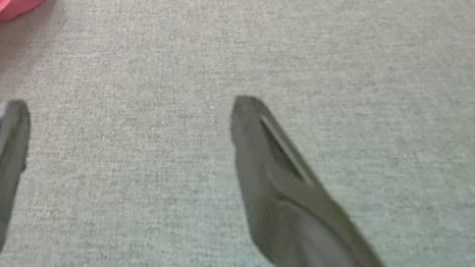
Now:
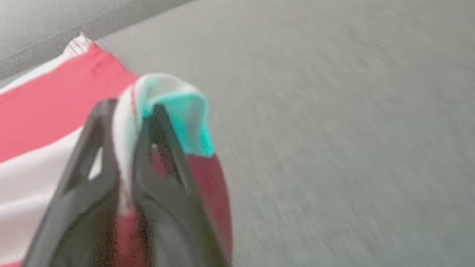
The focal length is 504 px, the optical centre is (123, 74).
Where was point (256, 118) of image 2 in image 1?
[378, 47]
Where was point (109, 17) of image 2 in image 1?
out of view
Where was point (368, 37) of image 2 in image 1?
out of view
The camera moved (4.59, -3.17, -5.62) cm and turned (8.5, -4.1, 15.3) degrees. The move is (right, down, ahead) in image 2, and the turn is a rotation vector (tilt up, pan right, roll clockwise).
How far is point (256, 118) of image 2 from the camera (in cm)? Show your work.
Match in image 1: (378, 47)
Lens distortion: small
With the camera's turn undone = (378, 47) rotated by (-8.5, 4.1, -15.3) degrees = (416, 48)
Disparity in x = 416 − 256 = 160 px
Pixels from centre = 416 − 123 = 293 px
Depth = (focal length × move right − pixels from centre × move ahead) ÷ disparity = (504 × 4.59 − 293 × (-5.62)) ÷ 160 = (2313.36 − (-1646.66)) ÷ 160 = 3960.02 ÷ 160 = 24.8 cm
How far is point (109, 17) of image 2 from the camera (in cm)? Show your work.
Match in image 1: out of view, so can't triangulate
Depth by eye ≈ 57.2 cm
